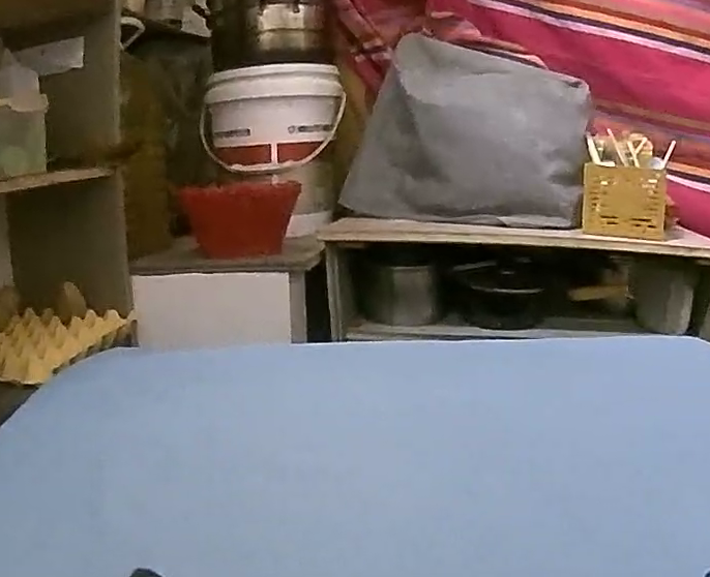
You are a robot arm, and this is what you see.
Prompt: how far is pixel [449, 252] from the blue-covered table at [410, 491] in real life
I need it in meters. Number only.
Response: 0.90

Prompt: How far does the blue-covered table at [410, 491] lie from the point of view of this shot, in meters? Number only.
Response: 0.39

Prompt: Find out if pixel [683, 85] is farther than 3 m from the camera
Response: no

